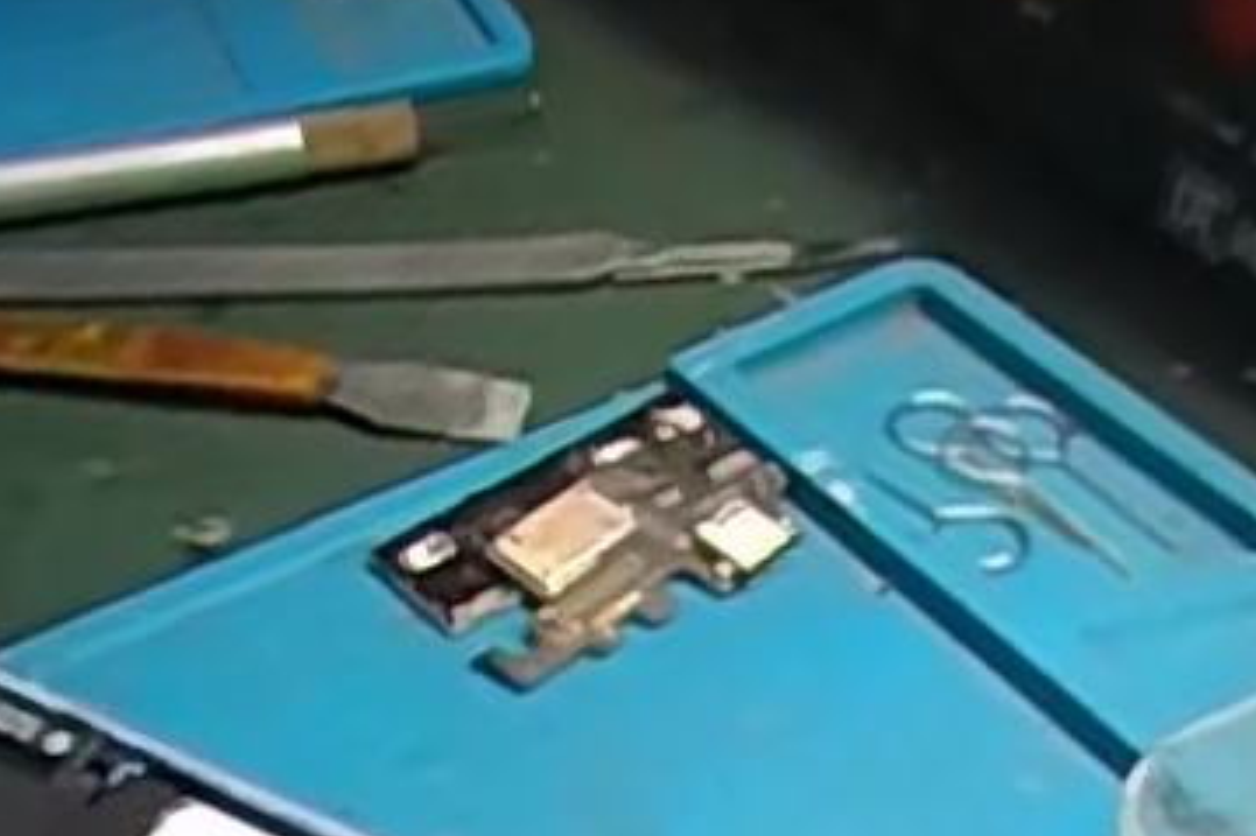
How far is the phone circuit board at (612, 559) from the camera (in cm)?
25.4
